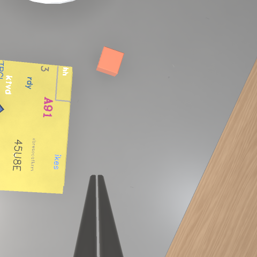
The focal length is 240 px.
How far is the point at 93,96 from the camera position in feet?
1.105

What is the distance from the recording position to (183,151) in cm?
37.2

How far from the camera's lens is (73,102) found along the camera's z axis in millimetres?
332

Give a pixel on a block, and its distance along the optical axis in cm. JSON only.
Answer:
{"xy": [110, 61], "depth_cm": 31.0}

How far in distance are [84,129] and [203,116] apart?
17.8 centimetres

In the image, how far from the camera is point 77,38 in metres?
0.326

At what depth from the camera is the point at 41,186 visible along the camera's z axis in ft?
0.980

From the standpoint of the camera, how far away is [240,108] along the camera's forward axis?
133.1 centimetres

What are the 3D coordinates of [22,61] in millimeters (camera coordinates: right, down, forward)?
(-147, -93, 312)

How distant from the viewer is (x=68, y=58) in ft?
1.067

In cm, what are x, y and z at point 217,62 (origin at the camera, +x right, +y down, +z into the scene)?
(12.9, -9.7, 37.1)

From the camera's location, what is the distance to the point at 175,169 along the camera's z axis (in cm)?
37.1
